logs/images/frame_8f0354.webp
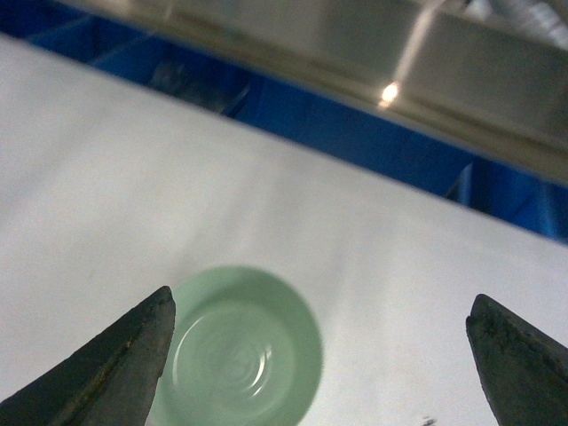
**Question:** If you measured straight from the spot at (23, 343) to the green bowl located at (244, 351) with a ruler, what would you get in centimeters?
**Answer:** 15.9

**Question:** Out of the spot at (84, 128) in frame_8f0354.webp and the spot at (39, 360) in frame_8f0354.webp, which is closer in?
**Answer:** spot at (39, 360) in frame_8f0354.webp

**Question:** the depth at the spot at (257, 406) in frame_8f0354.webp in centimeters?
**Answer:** 26.1

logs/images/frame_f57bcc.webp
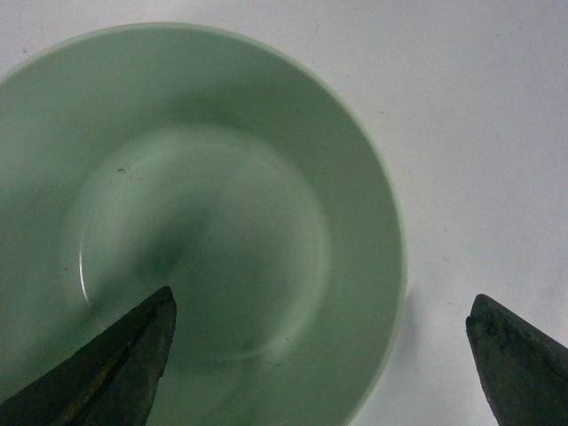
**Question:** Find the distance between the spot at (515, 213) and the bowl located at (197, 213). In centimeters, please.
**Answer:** 12.3

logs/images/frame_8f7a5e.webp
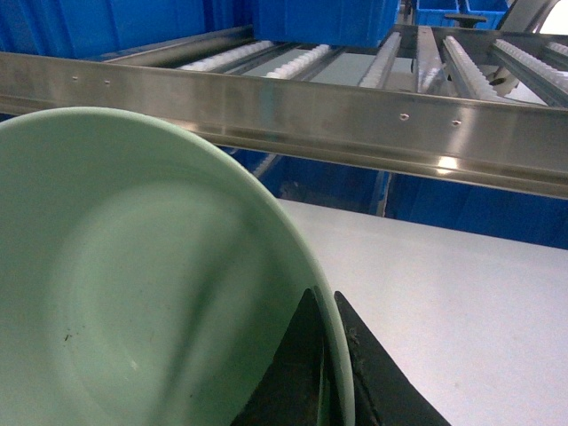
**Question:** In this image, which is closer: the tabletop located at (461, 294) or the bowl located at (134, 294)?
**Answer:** bowl

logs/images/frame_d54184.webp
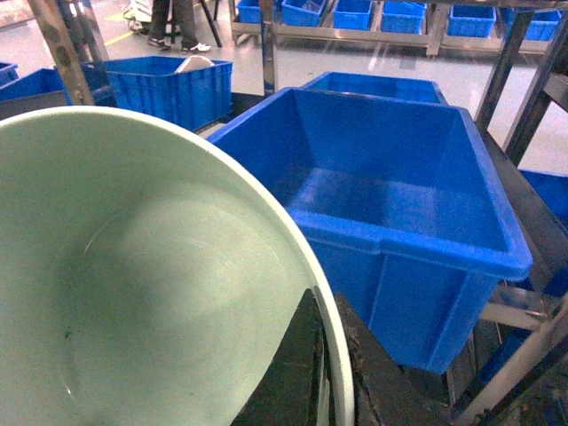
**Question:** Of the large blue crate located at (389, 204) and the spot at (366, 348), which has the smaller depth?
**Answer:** spot at (366, 348)

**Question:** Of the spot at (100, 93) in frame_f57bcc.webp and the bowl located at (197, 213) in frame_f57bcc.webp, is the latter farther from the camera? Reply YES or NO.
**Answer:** YES.

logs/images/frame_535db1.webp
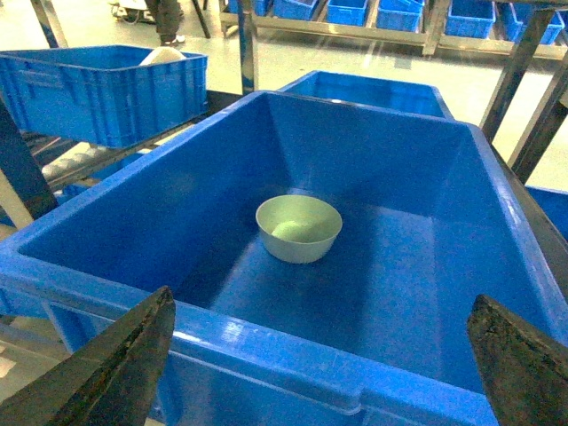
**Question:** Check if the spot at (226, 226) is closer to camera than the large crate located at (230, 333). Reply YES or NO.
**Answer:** NO.

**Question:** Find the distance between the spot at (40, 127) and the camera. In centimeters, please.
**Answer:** 79.6

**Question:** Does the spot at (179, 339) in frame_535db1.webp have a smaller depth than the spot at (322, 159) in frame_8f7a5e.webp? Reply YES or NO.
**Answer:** YES.

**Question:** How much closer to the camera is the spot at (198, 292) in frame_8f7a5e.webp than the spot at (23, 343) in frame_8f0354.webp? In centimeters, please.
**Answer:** 13.8

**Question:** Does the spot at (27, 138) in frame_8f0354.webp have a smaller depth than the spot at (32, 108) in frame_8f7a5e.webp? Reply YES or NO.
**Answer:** YES.

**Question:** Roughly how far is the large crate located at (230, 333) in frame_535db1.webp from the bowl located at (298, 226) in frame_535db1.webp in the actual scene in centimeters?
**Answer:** 37.7

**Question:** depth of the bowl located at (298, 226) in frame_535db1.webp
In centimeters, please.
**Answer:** 55.0

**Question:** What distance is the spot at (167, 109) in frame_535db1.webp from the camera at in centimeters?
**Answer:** 88.6

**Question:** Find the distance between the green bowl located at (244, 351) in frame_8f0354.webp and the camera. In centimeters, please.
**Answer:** 28.1

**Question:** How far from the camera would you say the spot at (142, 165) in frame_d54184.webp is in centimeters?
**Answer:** 9.4

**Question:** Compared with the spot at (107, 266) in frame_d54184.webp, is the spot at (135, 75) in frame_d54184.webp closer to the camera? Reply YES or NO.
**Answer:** NO.

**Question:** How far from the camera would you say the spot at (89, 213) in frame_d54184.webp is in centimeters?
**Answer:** 11.0

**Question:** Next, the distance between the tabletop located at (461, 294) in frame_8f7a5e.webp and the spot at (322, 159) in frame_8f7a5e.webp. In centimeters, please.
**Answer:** 24.0

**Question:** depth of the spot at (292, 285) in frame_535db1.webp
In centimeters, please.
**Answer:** 44.9

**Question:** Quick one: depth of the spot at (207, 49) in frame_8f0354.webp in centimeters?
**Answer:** 35.7

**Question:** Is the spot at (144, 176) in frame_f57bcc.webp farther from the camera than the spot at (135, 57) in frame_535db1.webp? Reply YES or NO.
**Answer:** NO.

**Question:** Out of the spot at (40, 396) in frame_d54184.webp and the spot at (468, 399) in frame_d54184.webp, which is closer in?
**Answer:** spot at (40, 396) in frame_d54184.webp

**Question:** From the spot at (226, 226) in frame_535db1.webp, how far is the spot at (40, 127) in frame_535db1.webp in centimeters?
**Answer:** 57.9

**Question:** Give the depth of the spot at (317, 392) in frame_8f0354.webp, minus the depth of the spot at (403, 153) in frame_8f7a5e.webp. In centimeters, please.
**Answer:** -17.8

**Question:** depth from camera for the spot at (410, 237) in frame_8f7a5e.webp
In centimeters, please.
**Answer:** 49.5

